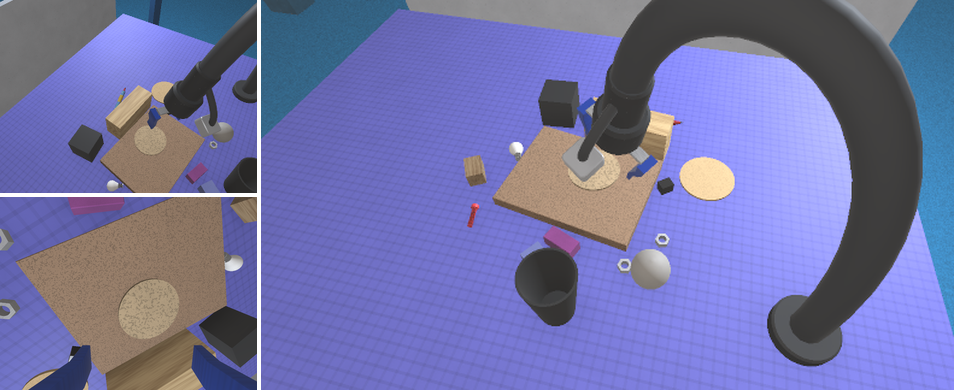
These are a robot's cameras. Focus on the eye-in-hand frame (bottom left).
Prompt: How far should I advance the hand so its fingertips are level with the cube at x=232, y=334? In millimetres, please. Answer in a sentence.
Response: The approach-axis offset between the TCP and the cube at x=232, y=334 is 90 millimetres.

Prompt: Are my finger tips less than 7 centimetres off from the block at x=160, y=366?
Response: Nope.

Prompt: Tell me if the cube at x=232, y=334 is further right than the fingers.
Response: Yep.

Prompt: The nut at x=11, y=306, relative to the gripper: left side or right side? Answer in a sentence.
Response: With respect to the fingers, the nut at x=11, y=306 is located on the left.

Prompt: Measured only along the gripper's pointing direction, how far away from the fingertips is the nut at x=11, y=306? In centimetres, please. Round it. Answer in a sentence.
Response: Moving straight along its axis, the tool tip reaches the level of the nut at x=11, y=306 after 4 centimetres.

